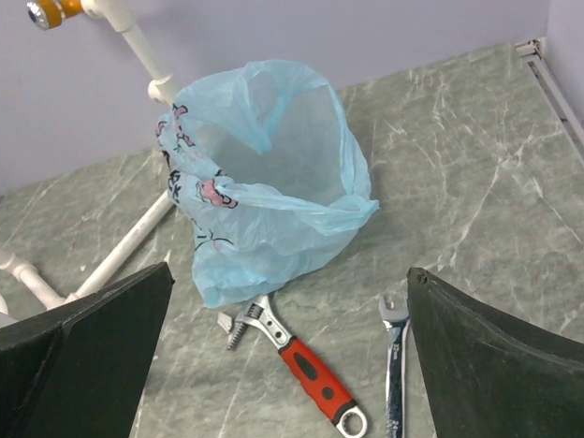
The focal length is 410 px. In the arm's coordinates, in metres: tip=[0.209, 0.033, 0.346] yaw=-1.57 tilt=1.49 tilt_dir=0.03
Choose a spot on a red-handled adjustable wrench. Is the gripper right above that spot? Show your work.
Red-handled adjustable wrench: pixel (321, 384)
Spot straight below the gripper: (411, 421)
Offset right in the picture ~ -0.090 m
Offset up in the picture ~ 0.041 m
Picture right, in the arm's axes = (cos(yaw), sin(yaw)) = (cos(-1.57), sin(-1.57)) = (0.001, -1.000)
Picture up, in the arm's axes = (-sin(yaw), cos(yaw)) = (1.000, 0.001)
Move = offset right * picture right + offset up * picture up = -0.090 * (0.001, -1.000) + 0.041 * (1.000, 0.001) = (0.041, 0.090) m
Goal = tip + move = (0.209, 0.033) + (0.041, 0.090) = (0.250, 0.123) m
Length of the move = sqrt(0.041**2 + 0.090**2) = 0.099 m
Lined up (within 0.02 m)? 0.099 >= 0.02, so no
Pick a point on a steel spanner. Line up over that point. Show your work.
Steel spanner: pixel (393, 309)
Spot straight below the gripper: (411, 421)
Offset right in the picture ~ -0.003 m
Offset up in the picture ~ 0.122 m
Picture right, in the arm's axes = (cos(yaw), sin(yaw)) = (cos(-1.57), sin(-1.57)) = (0.001, -1.000)
Picture up, in the arm's axes = (-sin(yaw), cos(yaw)) = (1.000, 0.001)
Move = offset right * picture right + offset up * picture up = -0.003 * (0.001, -1.000) + 0.122 * (1.000, 0.001) = (0.122, 0.003) m
Goal = tip + move = (0.209, 0.033) + (0.122, 0.003) = (0.331, 0.036) m
Length of the move = sqrt(0.122**2 + 0.003**2) = 0.122 m
Lined up before moving (within 0.02 m)? 0.122 >= 0.02, so no
